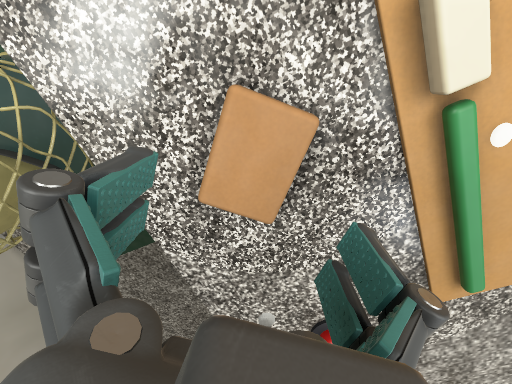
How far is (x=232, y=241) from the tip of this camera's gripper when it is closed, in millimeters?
206

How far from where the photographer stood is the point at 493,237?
307 millimetres

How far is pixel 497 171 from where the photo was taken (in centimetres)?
26.7

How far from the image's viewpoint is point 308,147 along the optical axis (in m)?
0.245

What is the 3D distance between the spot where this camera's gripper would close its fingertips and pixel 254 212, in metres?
0.143

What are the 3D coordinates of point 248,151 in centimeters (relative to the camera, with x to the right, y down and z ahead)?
(-0.8, -4.3, 24.5)

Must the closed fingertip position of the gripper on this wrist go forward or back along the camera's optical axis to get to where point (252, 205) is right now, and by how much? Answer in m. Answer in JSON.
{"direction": "forward", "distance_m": 0.138}

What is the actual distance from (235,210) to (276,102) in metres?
0.130

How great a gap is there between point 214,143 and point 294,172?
9.3 cm

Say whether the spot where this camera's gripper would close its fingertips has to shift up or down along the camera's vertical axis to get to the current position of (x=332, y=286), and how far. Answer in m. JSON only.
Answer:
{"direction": "down", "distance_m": 0.034}

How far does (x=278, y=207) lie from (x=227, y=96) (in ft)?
0.443

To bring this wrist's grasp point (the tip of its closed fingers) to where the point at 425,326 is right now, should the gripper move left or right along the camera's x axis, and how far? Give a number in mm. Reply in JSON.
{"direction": "right", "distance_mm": 67}

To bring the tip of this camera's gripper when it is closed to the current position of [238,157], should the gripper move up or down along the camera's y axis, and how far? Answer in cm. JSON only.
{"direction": "up", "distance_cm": 5.7}

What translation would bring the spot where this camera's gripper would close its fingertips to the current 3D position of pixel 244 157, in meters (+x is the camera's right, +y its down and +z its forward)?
(-0.007, -0.057, 0.113)

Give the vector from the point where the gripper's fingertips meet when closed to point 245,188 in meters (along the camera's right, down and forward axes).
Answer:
(-0.006, -0.023, 0.129)

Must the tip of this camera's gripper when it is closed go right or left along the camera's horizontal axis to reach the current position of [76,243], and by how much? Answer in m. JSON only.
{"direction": "left", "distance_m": 0.038}

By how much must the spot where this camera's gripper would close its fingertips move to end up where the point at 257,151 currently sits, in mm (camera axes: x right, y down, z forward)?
(7, -63, 110)

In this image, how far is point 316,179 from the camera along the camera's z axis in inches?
11.27

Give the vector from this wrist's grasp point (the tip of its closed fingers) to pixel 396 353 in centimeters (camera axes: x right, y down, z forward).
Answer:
(4.4, 2.5, -7.3)

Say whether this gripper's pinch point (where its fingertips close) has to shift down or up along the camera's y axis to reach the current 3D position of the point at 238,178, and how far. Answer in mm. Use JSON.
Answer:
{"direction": "up", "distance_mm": 35}
